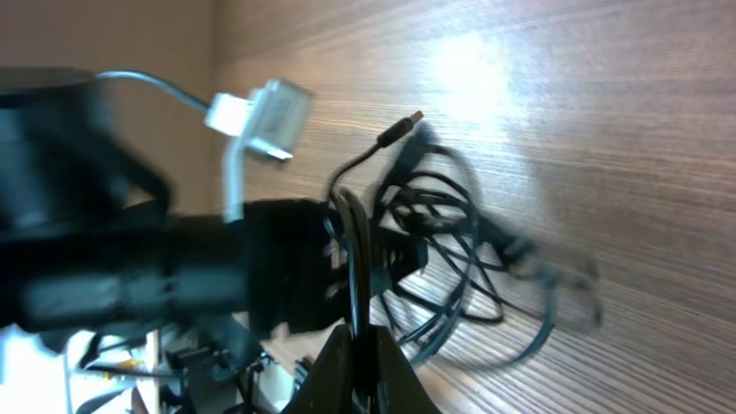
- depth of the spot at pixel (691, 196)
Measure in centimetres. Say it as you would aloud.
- Twenty-three centimetres.
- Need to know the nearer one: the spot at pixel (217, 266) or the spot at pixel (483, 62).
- The spot at pixel (217, 266).
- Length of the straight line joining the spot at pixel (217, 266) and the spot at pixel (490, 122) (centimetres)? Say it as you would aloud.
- Twenty-six centimetres.
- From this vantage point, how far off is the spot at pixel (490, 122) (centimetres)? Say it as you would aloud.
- Thirty-three centimetres.
